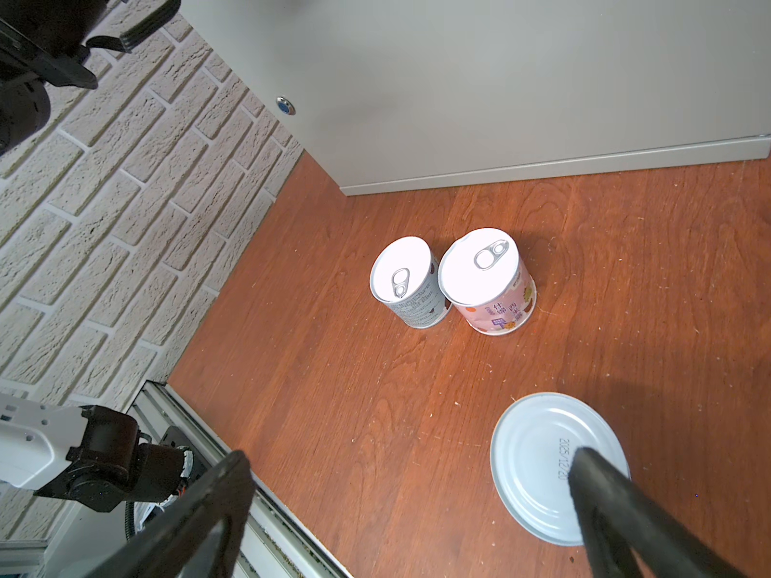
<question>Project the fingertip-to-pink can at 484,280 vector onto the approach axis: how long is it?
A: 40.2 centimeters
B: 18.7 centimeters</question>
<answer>B</answer>
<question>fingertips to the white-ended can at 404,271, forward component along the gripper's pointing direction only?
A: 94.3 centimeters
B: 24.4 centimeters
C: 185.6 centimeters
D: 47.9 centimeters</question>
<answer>B</answer>
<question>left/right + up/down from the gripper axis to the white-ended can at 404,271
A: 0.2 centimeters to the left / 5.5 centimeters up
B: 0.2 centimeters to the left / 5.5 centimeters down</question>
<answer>B</answer>
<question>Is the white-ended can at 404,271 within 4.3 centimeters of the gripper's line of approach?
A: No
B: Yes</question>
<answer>A</answer>
